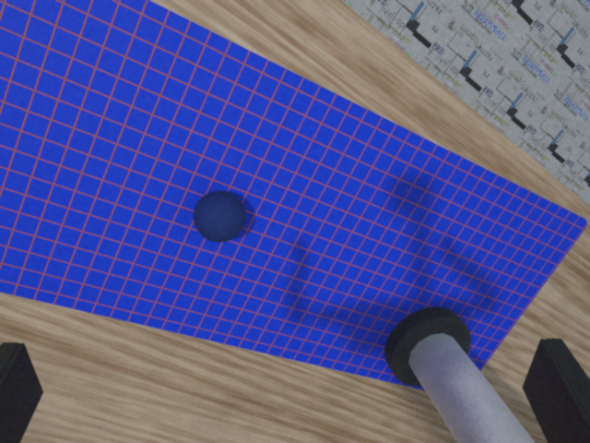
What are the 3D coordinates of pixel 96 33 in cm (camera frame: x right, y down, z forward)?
(-13.0, -12.3, 34.0)

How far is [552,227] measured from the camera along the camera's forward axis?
524 millimetres

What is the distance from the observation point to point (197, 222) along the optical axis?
38.7 centimetres

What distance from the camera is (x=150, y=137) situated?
37.9cm

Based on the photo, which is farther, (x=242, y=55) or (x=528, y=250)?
(x=528, y=250)

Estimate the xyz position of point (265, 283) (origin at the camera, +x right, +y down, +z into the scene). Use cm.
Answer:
(-2.7, 5.5, 46.3)

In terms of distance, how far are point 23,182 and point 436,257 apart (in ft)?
1.182

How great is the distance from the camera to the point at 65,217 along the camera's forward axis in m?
0.389

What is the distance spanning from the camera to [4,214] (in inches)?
14.82

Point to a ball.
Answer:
(218, 216)

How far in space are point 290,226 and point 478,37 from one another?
1.043 m

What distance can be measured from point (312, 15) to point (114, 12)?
134 millimetres

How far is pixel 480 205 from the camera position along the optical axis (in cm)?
48.7

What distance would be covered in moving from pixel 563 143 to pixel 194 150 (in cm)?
138.5

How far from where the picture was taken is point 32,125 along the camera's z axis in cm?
35.5

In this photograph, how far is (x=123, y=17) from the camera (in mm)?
340

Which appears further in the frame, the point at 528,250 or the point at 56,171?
the point at 528,250

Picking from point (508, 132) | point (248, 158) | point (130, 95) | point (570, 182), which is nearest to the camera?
point (130, 95)
